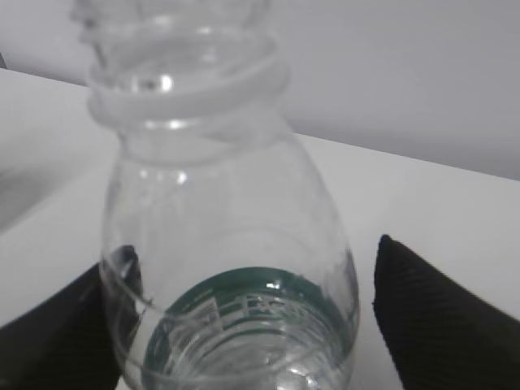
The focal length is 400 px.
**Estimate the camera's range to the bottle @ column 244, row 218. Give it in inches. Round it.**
12 inches.

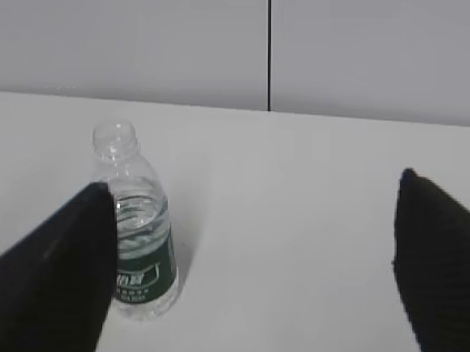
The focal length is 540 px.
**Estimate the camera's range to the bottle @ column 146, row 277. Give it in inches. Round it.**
17 inches.

